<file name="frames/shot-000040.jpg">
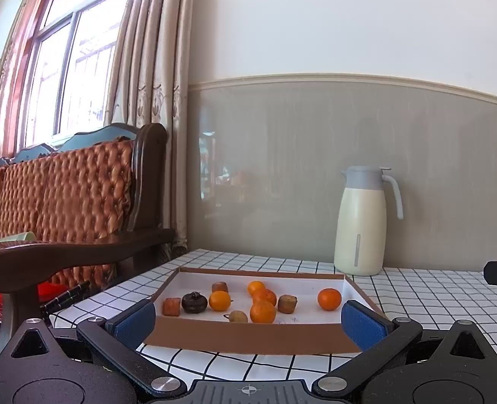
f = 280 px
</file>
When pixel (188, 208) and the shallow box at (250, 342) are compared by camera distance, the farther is pixel (188, 208).
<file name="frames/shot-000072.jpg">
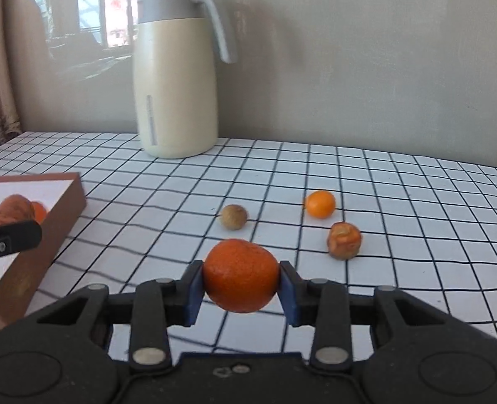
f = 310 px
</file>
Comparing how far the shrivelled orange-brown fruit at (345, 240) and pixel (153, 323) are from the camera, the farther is the shrivelled orange-brown fruit at (345, 240).
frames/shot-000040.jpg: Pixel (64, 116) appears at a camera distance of 1312 mm.
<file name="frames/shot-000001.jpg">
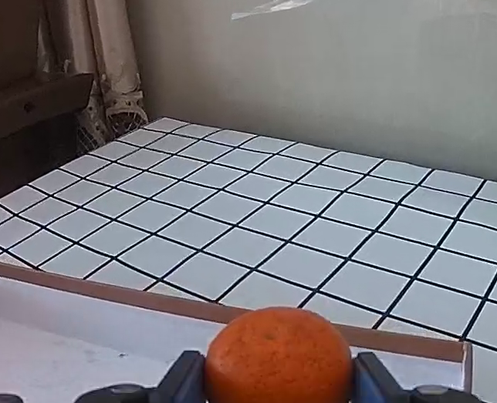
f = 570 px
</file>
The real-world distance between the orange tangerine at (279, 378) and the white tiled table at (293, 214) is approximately 315 mm.
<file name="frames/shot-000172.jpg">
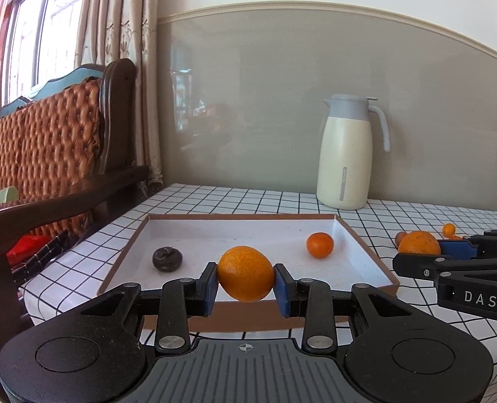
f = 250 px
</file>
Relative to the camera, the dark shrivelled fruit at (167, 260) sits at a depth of 323 mm.
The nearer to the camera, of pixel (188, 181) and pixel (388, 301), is pixel (388, 301).
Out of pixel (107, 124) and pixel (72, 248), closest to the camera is pixel (72, 248).
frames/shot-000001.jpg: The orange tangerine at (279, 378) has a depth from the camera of 121 mm.
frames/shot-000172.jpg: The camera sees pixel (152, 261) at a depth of 352 mm.
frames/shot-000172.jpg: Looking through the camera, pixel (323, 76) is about 613 mm away.
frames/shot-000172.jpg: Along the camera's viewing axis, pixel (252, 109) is 682 mm out.
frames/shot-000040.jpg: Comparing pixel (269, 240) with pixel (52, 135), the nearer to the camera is pixel (269, 240).
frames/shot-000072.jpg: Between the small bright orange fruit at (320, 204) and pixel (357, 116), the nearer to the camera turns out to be the small bright orange fruit at (320, 204).
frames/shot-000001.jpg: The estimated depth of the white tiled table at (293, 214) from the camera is 434 mm.
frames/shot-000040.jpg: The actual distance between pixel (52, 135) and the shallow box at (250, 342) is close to 1590 mm.
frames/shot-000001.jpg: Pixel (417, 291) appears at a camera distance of 331 mm.
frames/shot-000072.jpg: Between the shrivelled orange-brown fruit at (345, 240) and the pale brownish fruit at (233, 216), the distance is 112 mm.
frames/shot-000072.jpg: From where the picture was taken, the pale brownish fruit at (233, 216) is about 311 mm away.
